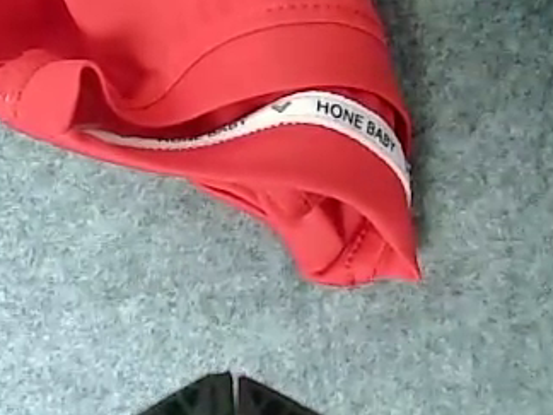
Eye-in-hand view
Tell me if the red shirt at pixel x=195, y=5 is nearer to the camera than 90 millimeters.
Nope
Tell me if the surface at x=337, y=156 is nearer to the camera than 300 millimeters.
Yep
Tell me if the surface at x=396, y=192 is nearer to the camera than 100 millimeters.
Nope
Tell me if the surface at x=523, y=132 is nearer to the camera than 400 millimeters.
Yep
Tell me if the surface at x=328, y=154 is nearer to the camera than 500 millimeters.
Yep
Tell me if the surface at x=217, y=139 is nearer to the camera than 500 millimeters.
Yep
